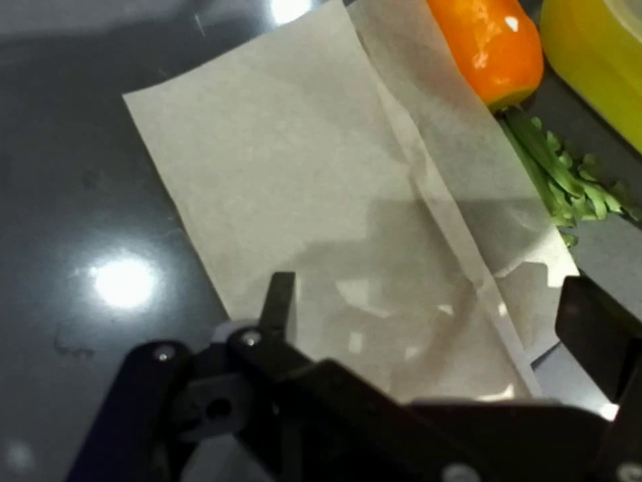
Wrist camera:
what depth is the point at 493,386 at
(Unit: cm)
Around 17.8 cm.
Give the depth of the point at 475,348 relative to the camera. (Unit: cm)
I'd estimate 17.9 cm.
What is the direct line distance between the folded paper located at 286,148 and the point at 41,226 (cm)?
10.0 cm
